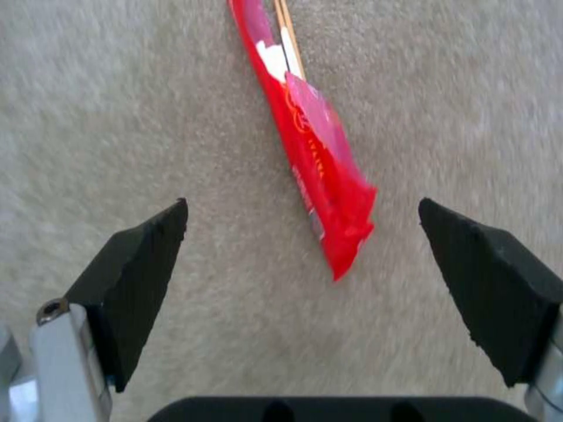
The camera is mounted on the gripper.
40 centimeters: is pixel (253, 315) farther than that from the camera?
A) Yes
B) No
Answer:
B
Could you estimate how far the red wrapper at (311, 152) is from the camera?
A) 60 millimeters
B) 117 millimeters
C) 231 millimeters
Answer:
C
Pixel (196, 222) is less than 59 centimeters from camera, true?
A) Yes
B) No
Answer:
A
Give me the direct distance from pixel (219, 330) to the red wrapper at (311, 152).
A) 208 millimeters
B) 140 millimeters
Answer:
B
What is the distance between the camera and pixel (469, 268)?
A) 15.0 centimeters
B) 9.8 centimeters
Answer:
B
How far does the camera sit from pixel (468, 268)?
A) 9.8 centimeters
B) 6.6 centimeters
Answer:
A
